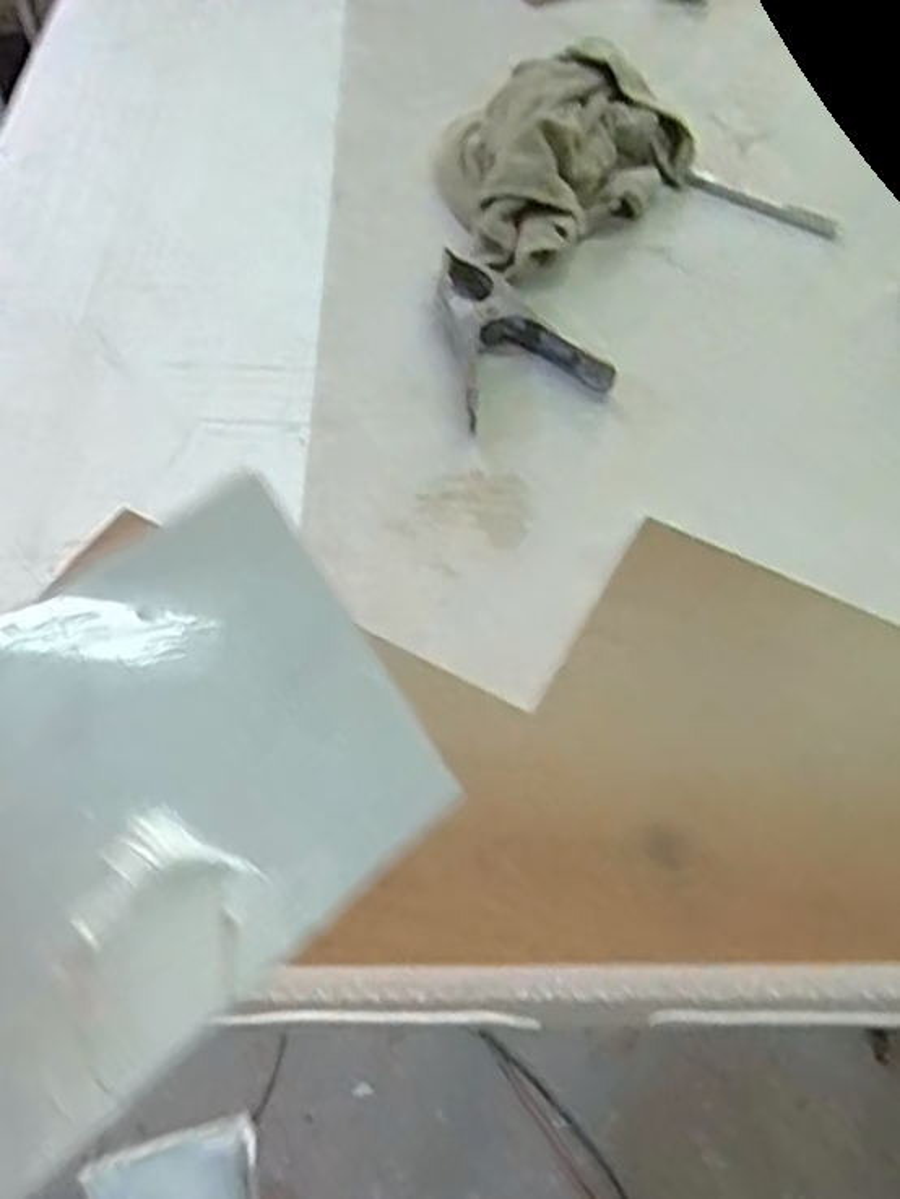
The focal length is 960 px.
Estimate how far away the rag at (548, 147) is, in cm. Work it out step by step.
Edge pixels: (462, 227), (650, 87)
True size ≈ 18.9 cm
Apparent size = √((650 − 462)² + (227 − 87)²) = 234 px
Distance from the camera = focal length × true size / apparent size = 960 × 18.9 / 234 = 77.5 cm
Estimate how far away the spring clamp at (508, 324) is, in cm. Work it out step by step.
Edge pixels: (444, 249), (610, 391)
True size ≈ 15.7 cm
Apparent size = √((610 − 444)² + (391 − 249)²) = 218 px
Distance from the camera = focal length × true size / apparent size = 960 × 15.7 / 218 = 69.1 cm
